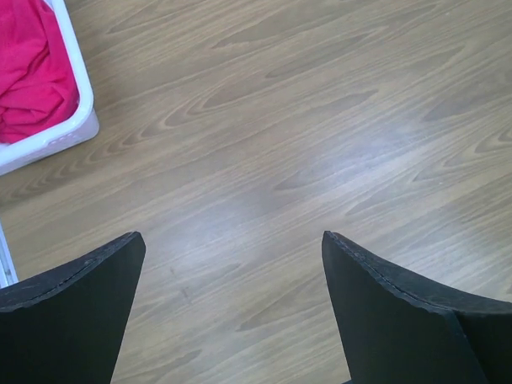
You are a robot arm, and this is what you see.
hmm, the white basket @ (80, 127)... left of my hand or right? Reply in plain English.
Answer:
Left.
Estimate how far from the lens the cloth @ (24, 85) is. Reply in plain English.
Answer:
40.4 cm, roughly.
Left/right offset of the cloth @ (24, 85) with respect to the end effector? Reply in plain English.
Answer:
26.6 cm left or so.
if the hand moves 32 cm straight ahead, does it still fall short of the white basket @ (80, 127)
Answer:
no
